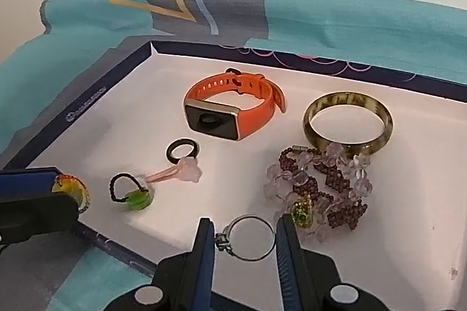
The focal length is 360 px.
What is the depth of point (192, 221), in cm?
20.3
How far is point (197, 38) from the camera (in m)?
0.422
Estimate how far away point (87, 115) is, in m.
0.278
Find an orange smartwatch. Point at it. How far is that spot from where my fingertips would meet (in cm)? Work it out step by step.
Where the fingertips would meet: at (245, 238), depth ≈ 12.9 cm
Orange smartwatch: at (207, 118), depth ≈ 24.5 cm
Ahead = object depth − fingertip depth = 24.5 − 12.9 = 11.6 cm
Right of the fingertips ≈ -2.6 cm
Down from the fingertips ≈ -5.2 cm
Total distance = √(ahead² + right² + down²) = √(11.6² + (-2.6)² + (-5.2)²) = 13.0 cm
